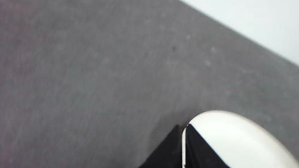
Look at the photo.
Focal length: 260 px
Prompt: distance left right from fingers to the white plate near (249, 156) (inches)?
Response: Right by 3.5 inches

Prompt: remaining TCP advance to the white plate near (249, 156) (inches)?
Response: Approx. 7.6 inches

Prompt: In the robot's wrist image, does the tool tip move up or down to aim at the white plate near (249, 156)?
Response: Down

